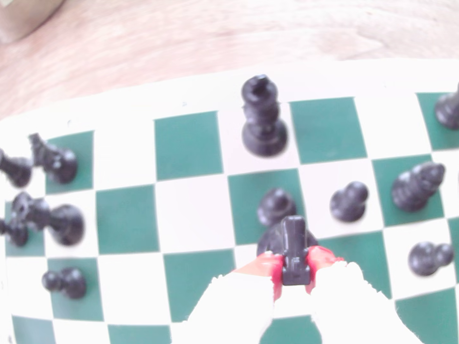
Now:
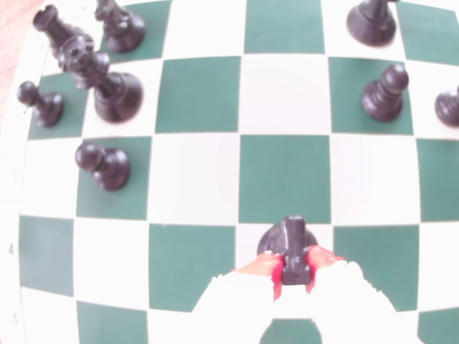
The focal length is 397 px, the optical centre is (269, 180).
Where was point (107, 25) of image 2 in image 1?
[44, 168]
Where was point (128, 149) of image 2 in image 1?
[81, 267]
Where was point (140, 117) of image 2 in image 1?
[86, 240]
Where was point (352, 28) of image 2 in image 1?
[247, 144]
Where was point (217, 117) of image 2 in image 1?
[143, 239]
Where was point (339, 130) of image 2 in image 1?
[240, 242]
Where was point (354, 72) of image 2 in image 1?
[251, 187]
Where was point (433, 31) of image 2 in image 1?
[330, 127]
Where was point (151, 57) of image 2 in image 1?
[85, 188]
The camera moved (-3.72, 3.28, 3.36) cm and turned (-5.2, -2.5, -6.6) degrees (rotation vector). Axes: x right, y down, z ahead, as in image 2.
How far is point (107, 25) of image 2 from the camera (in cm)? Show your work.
In image 1: (44, 168)
Lens distortion: too large to triangulate
Estimated depth ≈ 15.2 cm
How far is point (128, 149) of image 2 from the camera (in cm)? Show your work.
In image 1: (81, 267)
Lens distortion: too large to triangulate
Estimated depth ≈ 16.4 cm
